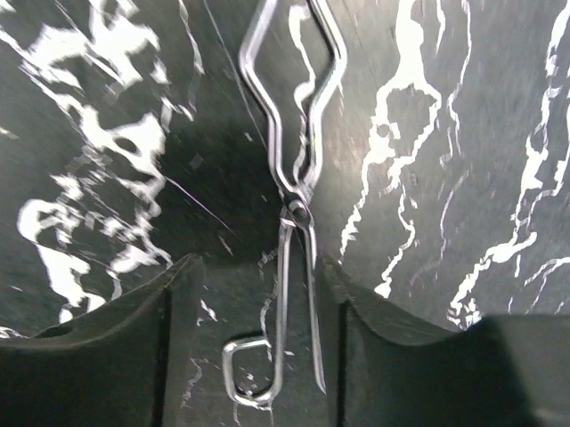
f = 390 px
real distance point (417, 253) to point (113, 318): 13 centimeters
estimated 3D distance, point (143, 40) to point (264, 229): 8 centimeters
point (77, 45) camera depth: 12 centimeters
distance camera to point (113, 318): 8 centimeters
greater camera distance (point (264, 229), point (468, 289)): point (468, 289)
